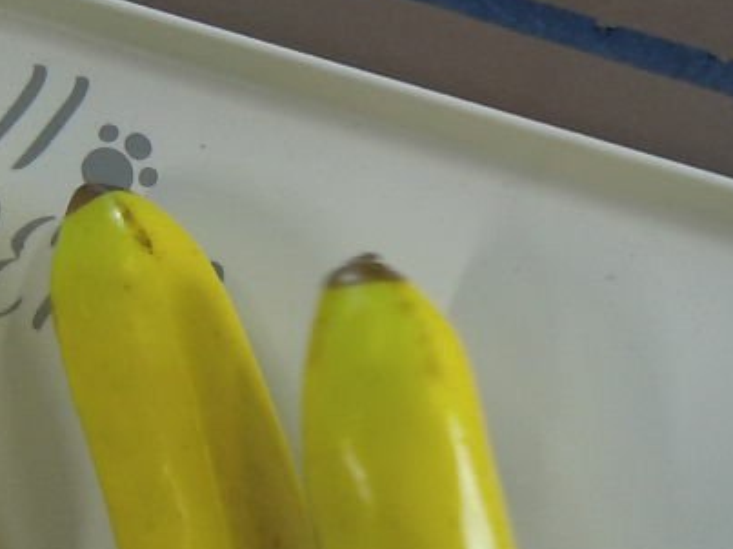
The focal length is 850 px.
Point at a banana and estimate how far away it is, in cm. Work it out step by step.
Location: (408, 508)
Edges: (305, 486), (487, 441)
Apparent size = sqrt((487 - 305)^2 + (486 - 441)^2) = 187 px
Real size: about 3.5 cm
Depth = focal length * real size / apparent size = 850 * 3.5 / 187 = 15.9 cm
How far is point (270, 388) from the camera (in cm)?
20.5
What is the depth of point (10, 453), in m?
0.203
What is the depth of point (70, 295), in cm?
18.0
